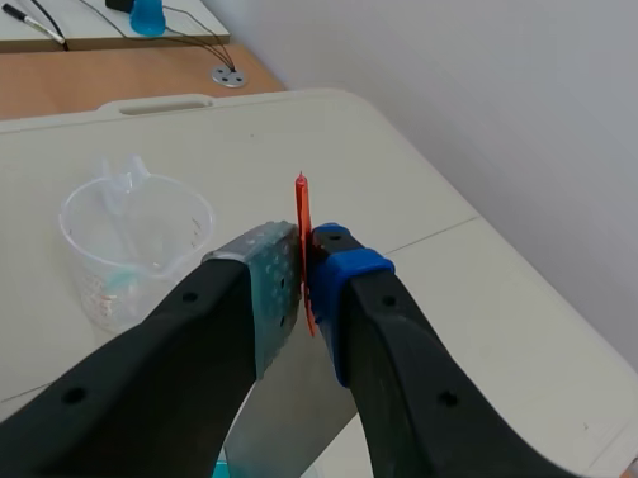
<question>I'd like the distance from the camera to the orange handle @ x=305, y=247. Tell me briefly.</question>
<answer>The depth is 12.9 centimeters.</answer>
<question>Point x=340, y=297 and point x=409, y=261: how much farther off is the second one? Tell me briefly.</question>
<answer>Approximately 40.2 centimeters.</answer>
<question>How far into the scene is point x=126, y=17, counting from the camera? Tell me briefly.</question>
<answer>104.2 centimeters, roughly.</answer>
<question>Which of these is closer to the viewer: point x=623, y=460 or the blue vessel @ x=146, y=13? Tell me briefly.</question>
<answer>That would be point x=623, y=460.</answer>
